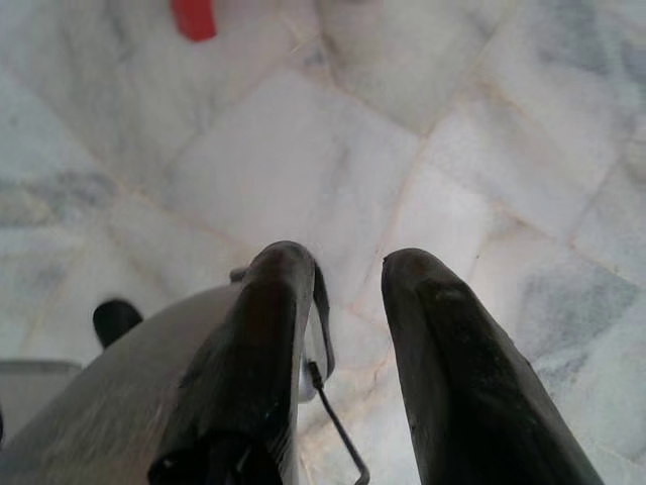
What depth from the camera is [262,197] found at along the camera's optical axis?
637 mm

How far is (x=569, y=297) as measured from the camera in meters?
0.647

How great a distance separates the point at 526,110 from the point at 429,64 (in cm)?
17.3

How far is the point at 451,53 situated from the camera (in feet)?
2.129

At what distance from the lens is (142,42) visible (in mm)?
641

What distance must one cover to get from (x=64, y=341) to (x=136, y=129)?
0.344 metres

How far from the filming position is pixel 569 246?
65.0cm

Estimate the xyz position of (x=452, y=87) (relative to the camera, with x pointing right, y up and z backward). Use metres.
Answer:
(0.211, 0.240, -0.648)

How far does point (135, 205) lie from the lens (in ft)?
2.076

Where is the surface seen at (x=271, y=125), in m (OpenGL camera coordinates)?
(-0.077, 0.176, -0.639)

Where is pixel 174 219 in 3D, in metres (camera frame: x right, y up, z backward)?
(-0.226, 0.029, -0.633)

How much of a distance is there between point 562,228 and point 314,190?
1.323 ft

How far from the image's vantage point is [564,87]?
65.5cm

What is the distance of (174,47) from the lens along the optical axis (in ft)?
2.101

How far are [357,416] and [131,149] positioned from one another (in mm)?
545

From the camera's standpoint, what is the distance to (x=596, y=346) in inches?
25.43

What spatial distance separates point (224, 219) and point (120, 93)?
0.258 metres

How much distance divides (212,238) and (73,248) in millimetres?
215
